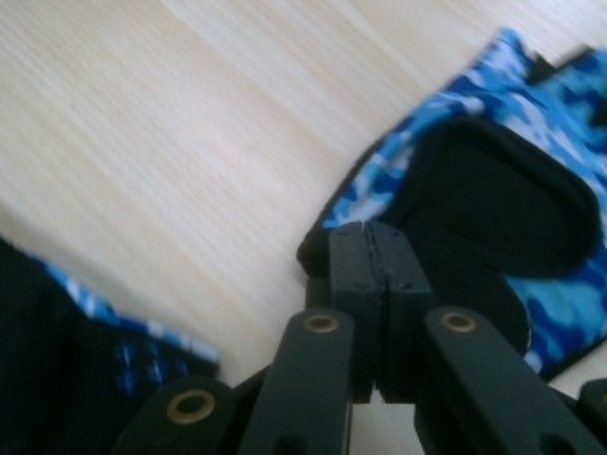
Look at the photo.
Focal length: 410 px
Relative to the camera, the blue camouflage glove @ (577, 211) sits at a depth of 4.1 inches.
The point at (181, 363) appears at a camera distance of 3.5 inches.
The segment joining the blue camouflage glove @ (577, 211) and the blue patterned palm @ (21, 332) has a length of 5.6 inches.
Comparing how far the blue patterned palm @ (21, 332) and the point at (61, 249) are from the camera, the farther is the point at (61, 249).
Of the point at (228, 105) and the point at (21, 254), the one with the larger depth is the point at (228, 105).
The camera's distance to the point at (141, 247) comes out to 4.8 inches.
